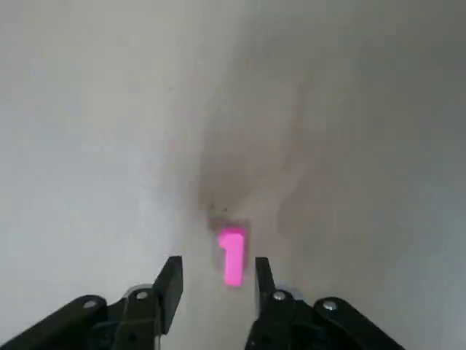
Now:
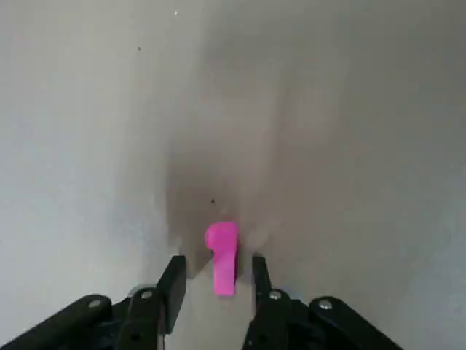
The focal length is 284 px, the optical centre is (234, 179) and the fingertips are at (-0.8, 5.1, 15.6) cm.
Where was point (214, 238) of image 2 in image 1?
[226, 239]
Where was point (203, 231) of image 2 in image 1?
[216, 233]
